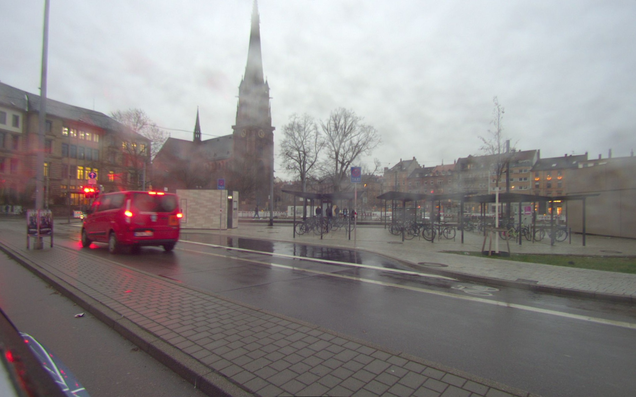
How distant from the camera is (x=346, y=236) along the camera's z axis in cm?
1959

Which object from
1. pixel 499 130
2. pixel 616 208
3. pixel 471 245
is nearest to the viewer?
pixel 499 130

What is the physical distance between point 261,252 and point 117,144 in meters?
69.7

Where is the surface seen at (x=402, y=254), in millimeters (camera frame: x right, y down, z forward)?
(3125, 1922, 11482)

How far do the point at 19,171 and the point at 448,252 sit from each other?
7937 centimetres

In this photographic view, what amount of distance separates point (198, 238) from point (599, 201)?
2712 centimetres

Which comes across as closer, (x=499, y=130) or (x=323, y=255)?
(x=499, y=130)

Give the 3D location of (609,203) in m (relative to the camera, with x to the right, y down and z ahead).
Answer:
(18.82, 0.41, 20.95)

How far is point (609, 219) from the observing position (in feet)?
68.5

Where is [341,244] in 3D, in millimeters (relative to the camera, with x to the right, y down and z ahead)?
(1264, 2072, 14853)

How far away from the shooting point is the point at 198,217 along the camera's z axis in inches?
921

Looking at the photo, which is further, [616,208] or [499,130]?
[616,208]

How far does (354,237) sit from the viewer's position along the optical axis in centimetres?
1964

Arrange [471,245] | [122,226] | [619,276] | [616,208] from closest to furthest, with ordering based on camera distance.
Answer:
[619,276] < [122,226] < [471,245] < [616,208]

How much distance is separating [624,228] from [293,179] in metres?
48.1

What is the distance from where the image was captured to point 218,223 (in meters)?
23.2

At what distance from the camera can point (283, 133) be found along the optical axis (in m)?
65.3

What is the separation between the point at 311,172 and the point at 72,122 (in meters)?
53.2

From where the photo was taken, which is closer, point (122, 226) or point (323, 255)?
point (122, 226)

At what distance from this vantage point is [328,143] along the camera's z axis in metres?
62.3

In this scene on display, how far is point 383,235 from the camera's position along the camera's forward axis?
2115 centimetres

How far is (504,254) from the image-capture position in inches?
471

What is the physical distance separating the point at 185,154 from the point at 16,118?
30.6m
